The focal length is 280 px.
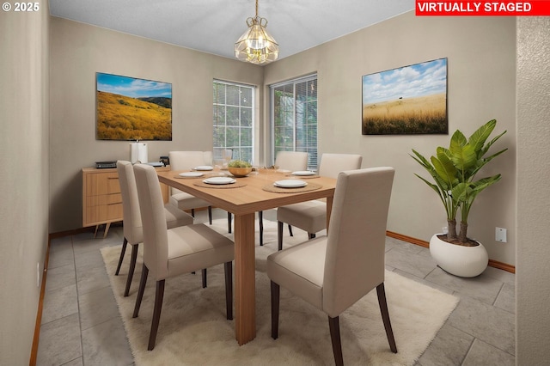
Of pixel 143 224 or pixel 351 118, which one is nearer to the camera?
pixel 143 224

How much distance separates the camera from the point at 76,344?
1.55 metres

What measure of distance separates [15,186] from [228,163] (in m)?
1.42

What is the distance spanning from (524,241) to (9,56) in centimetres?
193

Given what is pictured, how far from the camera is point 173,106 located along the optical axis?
4.23 metres

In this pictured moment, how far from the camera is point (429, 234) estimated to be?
9.96ft

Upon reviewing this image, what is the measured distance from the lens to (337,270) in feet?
3.92

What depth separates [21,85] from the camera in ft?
4.11

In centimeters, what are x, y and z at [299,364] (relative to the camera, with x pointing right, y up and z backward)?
(12, -91, -139)

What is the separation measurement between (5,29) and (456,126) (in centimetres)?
332

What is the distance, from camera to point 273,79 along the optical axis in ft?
16.4

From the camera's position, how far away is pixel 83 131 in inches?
138

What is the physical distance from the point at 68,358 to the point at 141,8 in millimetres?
3290

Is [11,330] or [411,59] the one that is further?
[411,59]

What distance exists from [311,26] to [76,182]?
3.56 metres

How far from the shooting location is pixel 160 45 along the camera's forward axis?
403cm

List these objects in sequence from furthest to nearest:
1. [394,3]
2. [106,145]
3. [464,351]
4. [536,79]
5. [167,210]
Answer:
[106,145], [394,3], [167,210], [464,351], [536,79]

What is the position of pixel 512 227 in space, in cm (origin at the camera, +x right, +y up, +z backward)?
(210, -39, -245)

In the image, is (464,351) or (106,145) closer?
(464,351)

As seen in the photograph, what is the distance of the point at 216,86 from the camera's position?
15.6 ft

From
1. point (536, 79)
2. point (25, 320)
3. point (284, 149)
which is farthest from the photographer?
point (284, 149)

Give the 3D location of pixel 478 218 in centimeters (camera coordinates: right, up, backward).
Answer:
(195, -34, -266)

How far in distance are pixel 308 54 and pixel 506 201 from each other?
324cm
